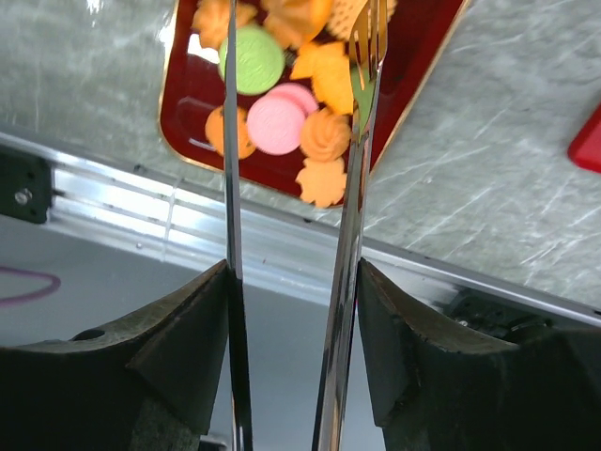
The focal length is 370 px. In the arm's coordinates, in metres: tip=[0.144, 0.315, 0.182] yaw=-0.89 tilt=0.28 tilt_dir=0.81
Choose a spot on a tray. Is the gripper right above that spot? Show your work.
Tray: at (423, 25)
Spot straight below the gripper: (309, 136)
Gap right in the image ≈ 0.075 m
Gap up in the image ≈ 0.070 m
Image right, in the arm's axes = (cos(yaw), sin(yaw)) = (cos(-0.89), sin(-0.89)) = (0.629, -0.777)
Image up, in the arm's axes = (-sin(yaw), cos(yaw)) = (0.777, 0.629)
Move = gap right × image right + gap up × image up = 0.075 × (0.629, -0.777) + 0.070 × (0.777, 0.629) = (0.102, -0.014) m
Target = tip + move = (0.144, 0.315) + (0.102, -0.014) = (0.246, 0.301) m
Distance to move = √(0.102² + (-0.014)²) = 0.103 m
Lined up (within 0.02 m)? 0.103 ≥ 0.02, so no
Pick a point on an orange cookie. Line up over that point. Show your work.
Orange cookie: at (322, 180)
Spot straight below the gripper: (309, 136)
Gap right in the image ≈ 0.010 m
Gap up in the image ≈ -0.039 m
Image right, in the arm's axes = (cos(yaw), sin(yaw)) = (cos(-0.89), sin(-0.89)) = (0.629, -0.777)
Image up, in the arm's axes = (-sin(yaw), cos(yaw)) = (0.777, 0.629)
Move = gap right × image right + gap up × image up = 0.010 × (0.629, -0.777) + (-0.039) × (0.777, 0.629) = (-0.024, -0.032) m
Target = tip + move = (0.144, 0.315) + (-0.024, -0.032) = (0.120, 0.283) m
Distance to move = √((-0.024)² + (-0.032)²) = 0.040 m
Lined up to begin with (within 0.02 m)? 0.040 ≥ 0.02, so no
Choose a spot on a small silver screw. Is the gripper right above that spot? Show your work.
Small silver screw: at (23, 196)
Spot straight below the gripper: (309, 136)
Gap right in the image ≈ -0.253 m
Gap up in the image ≈ -0.060 m
Image right, in the arm's axes = (cos(yaw), sin(yaw)) = (cos(-0.89), sin(-0.89)) = (0.629, -0.777)
Image up, in the arm's axes = (-sin(yaw), cos(yaw)) = (0.777, 0.629)
Move = gap right × image right + gap up × image up = -0.253 × (0.629, -0.777) + (-0.060) × (0.777, 0.629) = (-0.206, 0.159) m
Target = tip + move = (0.144, 0.315) + (-0.206, 0.159) = (-0.062, 0.474) m
Distance to move = √((-0.206)² + 0.159²) = 0.260 m
Lined up (within 0.02 m)? 0.260 ≥ 0.02, so no
